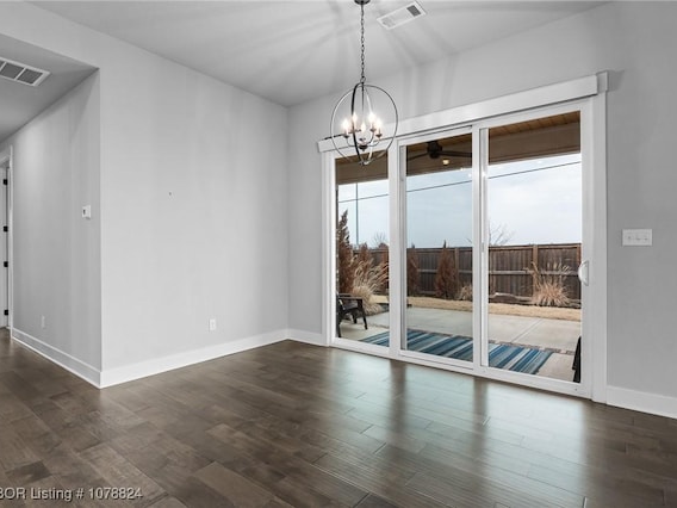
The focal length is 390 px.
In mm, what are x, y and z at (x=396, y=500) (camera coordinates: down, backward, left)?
(1155, -1852, -272)

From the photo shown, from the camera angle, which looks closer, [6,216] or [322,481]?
[322,481]

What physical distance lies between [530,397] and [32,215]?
557cm

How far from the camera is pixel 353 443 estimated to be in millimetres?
2389

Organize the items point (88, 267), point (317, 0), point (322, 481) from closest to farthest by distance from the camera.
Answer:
point (322, 481) → point (317, 0) → point (88, 267)

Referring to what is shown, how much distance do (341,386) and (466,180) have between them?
2266mm

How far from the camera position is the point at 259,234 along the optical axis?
4863 millimetres

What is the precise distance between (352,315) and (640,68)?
3502 mm

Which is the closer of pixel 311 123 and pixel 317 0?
pixel 317 0

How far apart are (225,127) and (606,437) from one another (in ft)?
14.4

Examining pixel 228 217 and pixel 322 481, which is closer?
pixel 322 481

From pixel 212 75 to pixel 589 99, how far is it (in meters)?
3.60

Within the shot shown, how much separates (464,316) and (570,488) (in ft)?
6.49

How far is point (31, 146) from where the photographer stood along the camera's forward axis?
4.77m

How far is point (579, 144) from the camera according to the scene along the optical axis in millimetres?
3228

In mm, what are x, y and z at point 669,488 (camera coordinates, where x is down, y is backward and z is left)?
(1153, -1942, -1629)

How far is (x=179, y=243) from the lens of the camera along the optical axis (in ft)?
13.1

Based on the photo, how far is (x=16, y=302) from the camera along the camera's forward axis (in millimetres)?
5087

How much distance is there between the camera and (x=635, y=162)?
292 centimetres

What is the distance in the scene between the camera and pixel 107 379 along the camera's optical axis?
3412mm

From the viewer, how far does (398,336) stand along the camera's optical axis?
13.9 ft

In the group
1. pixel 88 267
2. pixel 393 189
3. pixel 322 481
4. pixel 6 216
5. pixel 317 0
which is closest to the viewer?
pixel 322 481

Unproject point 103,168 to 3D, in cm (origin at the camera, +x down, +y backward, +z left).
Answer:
(-74, -343, 205)
